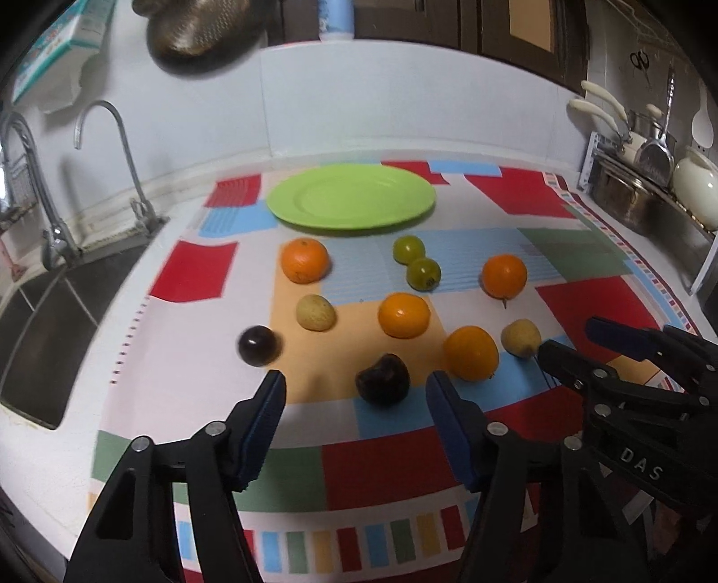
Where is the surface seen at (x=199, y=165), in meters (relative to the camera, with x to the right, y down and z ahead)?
(-0.286, -0.254, 0.397)

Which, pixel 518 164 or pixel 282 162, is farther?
pixel 518 164

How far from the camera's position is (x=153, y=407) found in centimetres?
14.6

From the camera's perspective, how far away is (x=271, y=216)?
0.333 metres

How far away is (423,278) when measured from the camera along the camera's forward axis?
8.28 inches

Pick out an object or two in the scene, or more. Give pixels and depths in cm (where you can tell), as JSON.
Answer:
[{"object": "dark plum", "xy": [383, 378], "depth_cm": 14.3}, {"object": "pale fruit", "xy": [315, 312], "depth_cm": 18.5}, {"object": "sink", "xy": [41, 341]}, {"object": "colourful patchwork mat", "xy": [579, 296], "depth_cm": 21.6}, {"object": "bare green plate", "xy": [350, 197], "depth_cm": 35.3}, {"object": "yellow-brown round fruit", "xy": [521, 337], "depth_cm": 16.1}]

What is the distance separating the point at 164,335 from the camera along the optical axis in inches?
7.52

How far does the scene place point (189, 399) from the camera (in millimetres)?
155

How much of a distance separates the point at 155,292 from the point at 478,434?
10.89 inches

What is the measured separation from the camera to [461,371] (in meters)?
0.153

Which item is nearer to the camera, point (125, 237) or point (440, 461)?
point (440, 461)

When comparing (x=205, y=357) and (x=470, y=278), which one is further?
(x=470, y=278)

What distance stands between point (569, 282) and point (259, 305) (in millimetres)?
312

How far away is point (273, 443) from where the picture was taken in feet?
0.456

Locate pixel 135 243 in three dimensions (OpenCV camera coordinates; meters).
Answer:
(-0.382, -0.105, 0.358)

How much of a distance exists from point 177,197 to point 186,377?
16.37 inches

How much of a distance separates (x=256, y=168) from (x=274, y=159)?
3.6 centimetres

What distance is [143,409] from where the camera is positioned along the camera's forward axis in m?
0.143
